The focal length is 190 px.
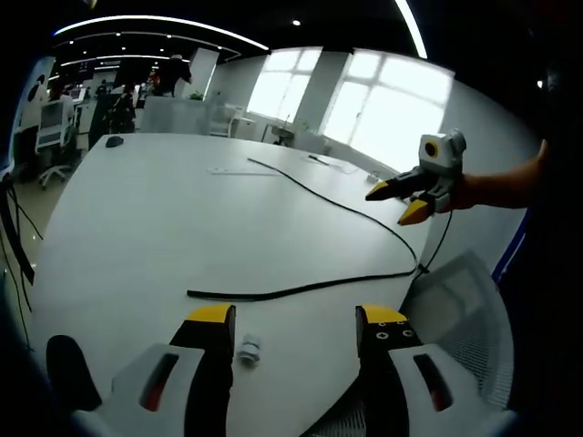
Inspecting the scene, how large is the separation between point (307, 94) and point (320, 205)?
3.294m

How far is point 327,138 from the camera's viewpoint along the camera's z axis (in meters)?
2.952

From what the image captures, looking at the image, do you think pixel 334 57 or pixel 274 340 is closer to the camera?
pixel 274 340

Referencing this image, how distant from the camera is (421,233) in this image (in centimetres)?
79.8

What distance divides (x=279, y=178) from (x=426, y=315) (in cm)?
61.3

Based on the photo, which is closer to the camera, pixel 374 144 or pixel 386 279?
pixel 386 279

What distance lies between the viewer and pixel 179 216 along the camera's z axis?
31.0 cm

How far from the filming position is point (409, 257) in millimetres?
511

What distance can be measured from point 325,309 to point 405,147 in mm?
2630

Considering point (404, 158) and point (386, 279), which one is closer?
point (386, 279)

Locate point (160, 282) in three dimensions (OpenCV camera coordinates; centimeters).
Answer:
(-16.6, 7.7, 18.8)

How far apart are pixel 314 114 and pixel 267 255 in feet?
10.797

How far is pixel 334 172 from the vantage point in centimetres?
120.8

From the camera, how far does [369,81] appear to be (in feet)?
7.392

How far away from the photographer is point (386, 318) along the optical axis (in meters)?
0.088

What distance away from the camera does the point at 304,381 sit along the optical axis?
151 mm

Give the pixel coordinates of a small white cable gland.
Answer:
[248, 348]

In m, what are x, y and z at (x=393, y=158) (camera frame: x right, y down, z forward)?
(1.362, -0.850, 2.307)
